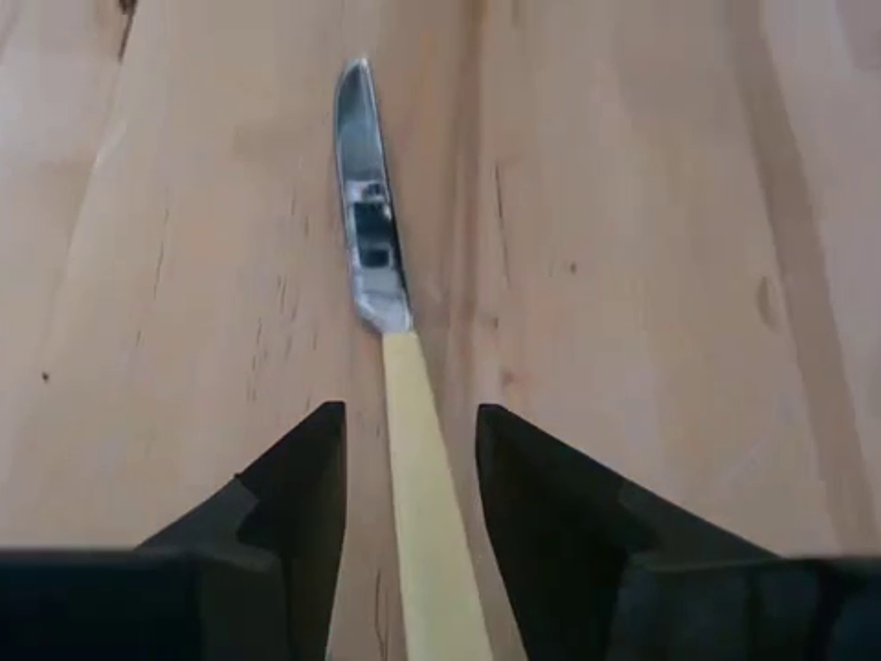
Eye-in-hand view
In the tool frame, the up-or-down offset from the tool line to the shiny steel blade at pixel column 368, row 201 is three centimetres up.
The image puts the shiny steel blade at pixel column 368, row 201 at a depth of nineteen centimetres.
